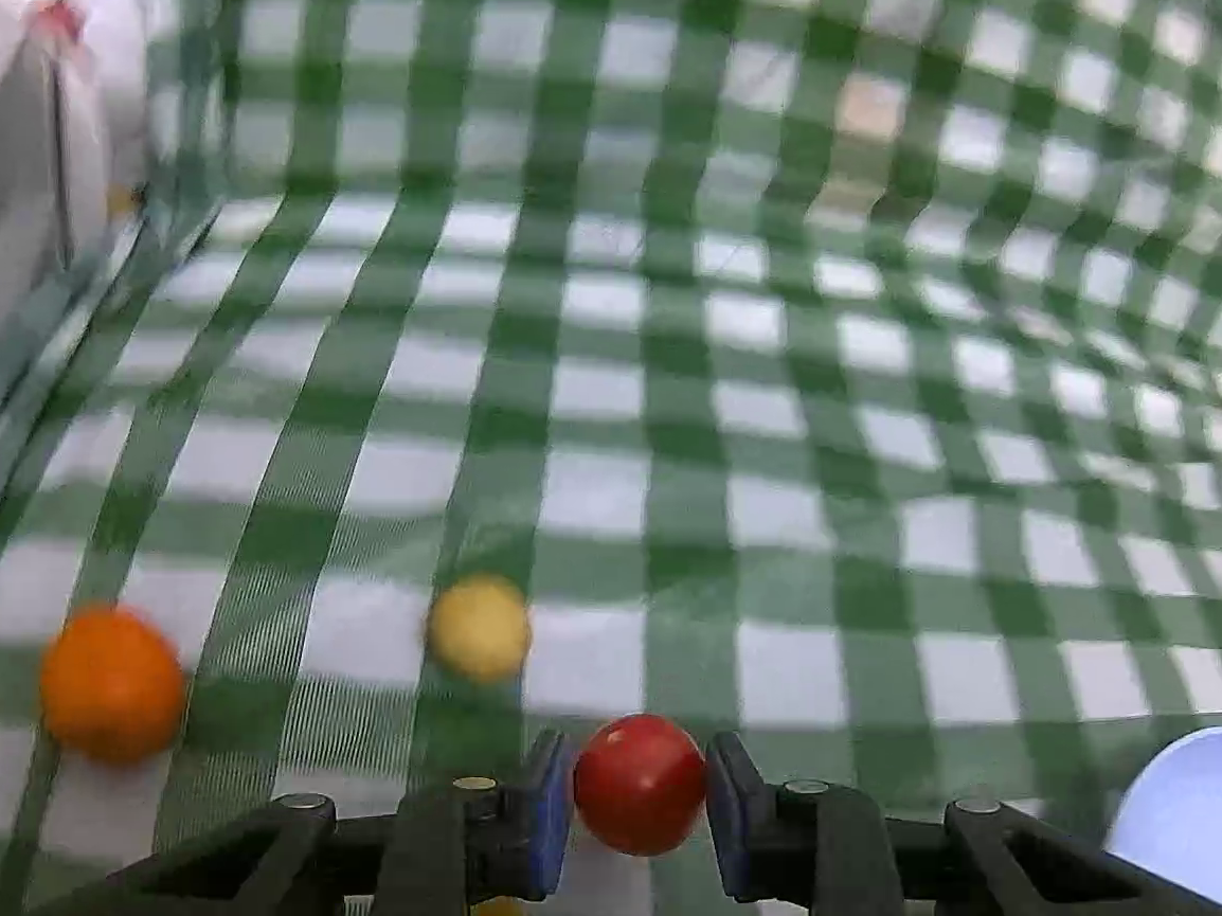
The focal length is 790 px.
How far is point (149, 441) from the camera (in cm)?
21.9
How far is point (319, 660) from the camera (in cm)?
19.1
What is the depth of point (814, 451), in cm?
28.5
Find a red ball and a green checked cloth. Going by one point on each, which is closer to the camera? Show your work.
Red ball: pixel (642, 786), depth ≈ 14.2 cm
Green checked cloth: pixel (771, 487), depth ≈ 26.6 cm
Compare the depths: 14.2 < 26.6
Answer: red ball
